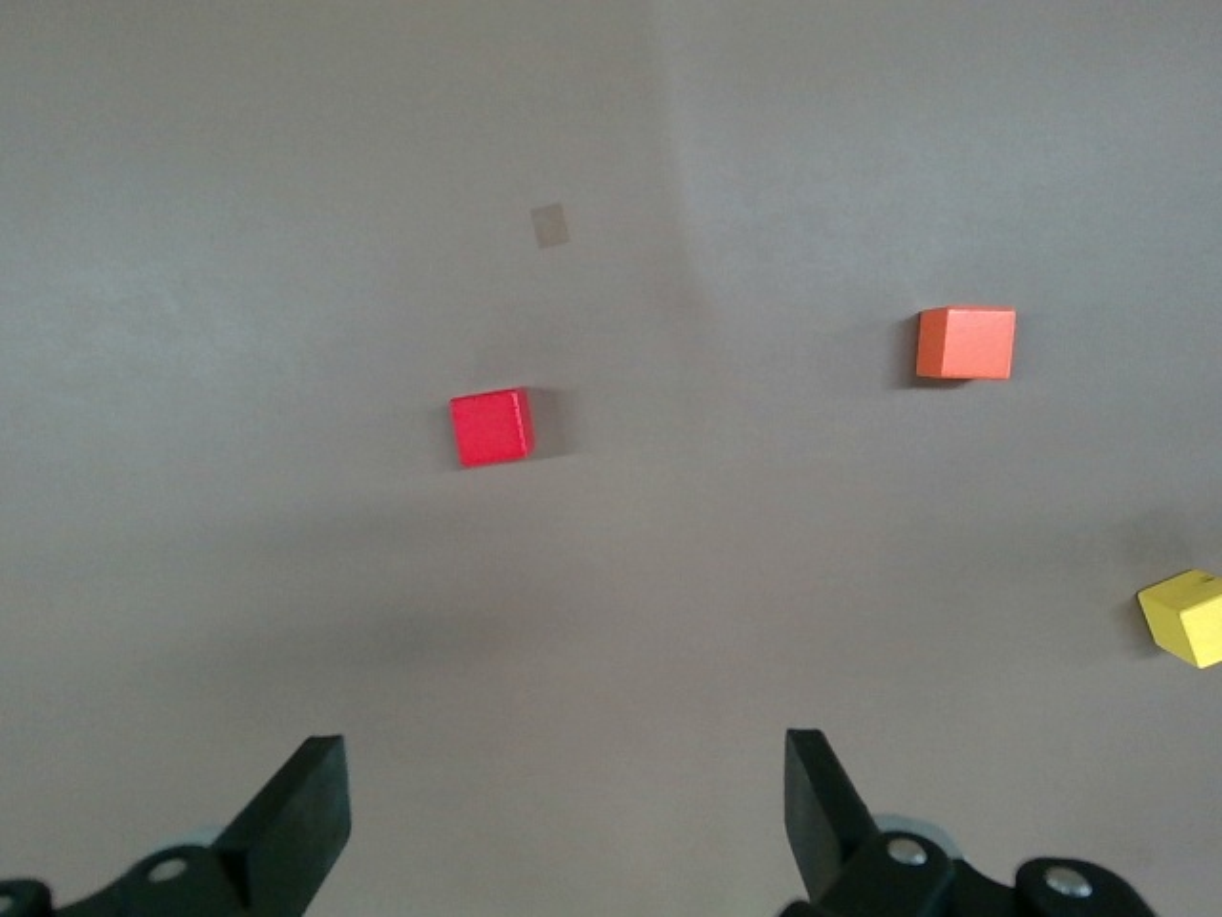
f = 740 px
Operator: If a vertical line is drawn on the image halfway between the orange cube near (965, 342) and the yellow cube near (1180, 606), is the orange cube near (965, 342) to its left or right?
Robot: left
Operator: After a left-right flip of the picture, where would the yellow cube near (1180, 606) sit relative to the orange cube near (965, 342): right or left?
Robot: left
